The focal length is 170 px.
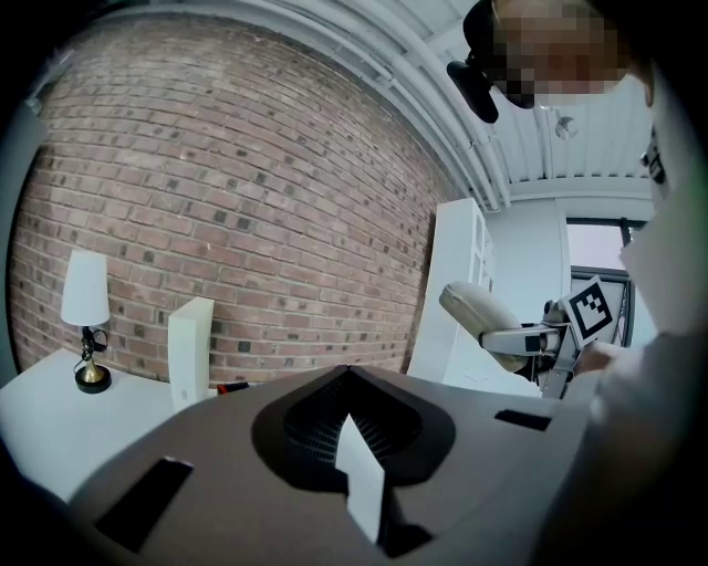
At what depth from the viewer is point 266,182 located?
501mm

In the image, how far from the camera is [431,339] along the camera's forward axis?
919mm

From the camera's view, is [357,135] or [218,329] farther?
[357,135]

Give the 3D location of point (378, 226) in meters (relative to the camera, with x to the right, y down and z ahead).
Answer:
(0.138, -0.291, 0.829)

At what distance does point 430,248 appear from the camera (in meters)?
1.150

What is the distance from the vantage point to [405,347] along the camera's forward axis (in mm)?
1064

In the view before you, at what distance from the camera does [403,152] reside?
0.920m

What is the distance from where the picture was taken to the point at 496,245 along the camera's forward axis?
1.605 m

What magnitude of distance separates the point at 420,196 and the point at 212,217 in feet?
3.890

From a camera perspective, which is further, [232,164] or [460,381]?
[460,381]

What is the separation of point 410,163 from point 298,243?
98.4 centimetres

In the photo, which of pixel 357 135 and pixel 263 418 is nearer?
pixel 263 418

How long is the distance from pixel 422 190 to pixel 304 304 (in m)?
1.094

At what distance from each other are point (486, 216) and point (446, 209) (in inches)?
54.27

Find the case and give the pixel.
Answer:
(479, 308)

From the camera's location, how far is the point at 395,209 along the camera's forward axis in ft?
2.939

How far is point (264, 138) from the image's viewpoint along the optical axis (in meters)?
0.467

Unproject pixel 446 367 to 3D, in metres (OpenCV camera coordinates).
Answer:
(0.531, 0.482, 0.807)
